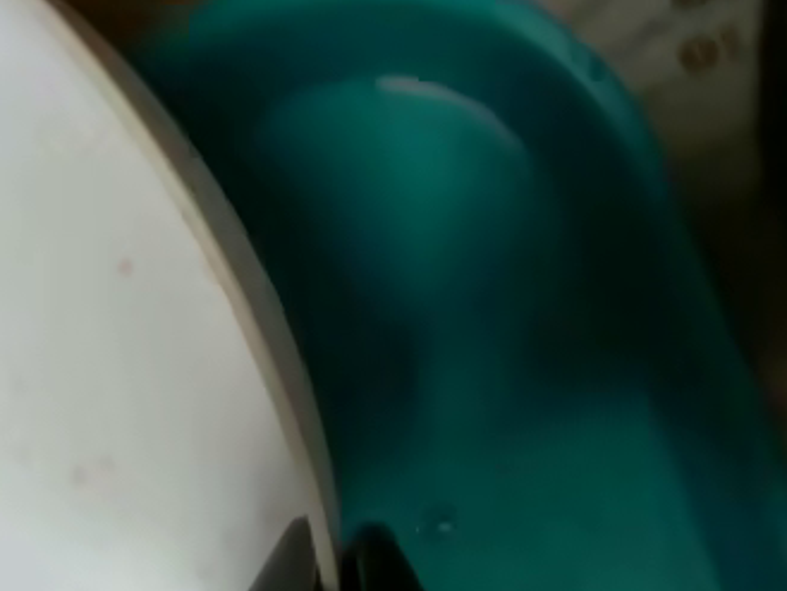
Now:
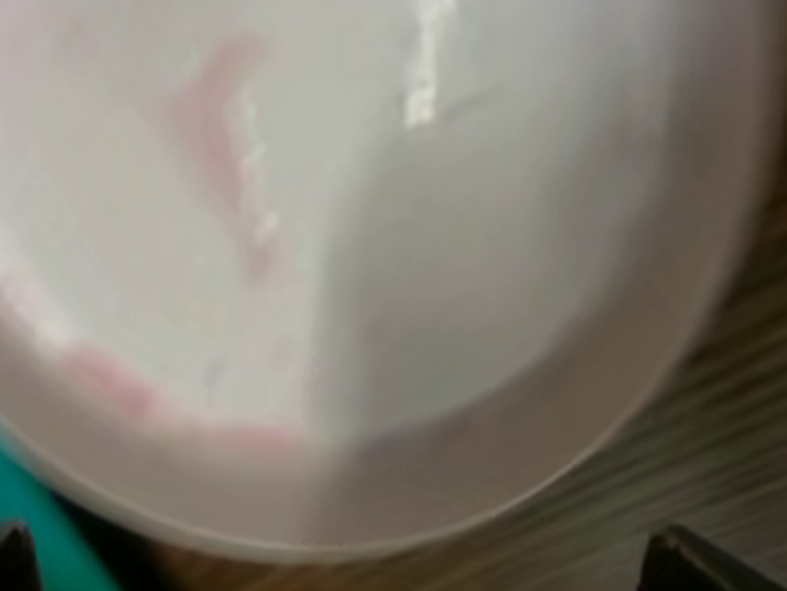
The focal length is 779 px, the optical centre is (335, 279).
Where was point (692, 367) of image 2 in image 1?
out of view
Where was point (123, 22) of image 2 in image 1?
out of view
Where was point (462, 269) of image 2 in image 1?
out of view
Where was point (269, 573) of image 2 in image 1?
out of view
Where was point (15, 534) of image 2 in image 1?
on the gripper
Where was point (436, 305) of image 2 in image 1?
out of view
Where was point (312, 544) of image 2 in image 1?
out of view
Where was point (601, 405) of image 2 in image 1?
out of view
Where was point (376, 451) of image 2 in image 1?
out of view
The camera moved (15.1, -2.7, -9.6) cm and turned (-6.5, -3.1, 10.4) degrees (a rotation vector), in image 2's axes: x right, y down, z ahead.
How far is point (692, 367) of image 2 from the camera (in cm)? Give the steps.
Match in image 1: out of view, so can't triangulate
Estimated depth ≈ 15.1 cm
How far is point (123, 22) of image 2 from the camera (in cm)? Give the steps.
Match in image 1: out of view, so can't triangulate
Estimated depth ≈ 16.1 cm
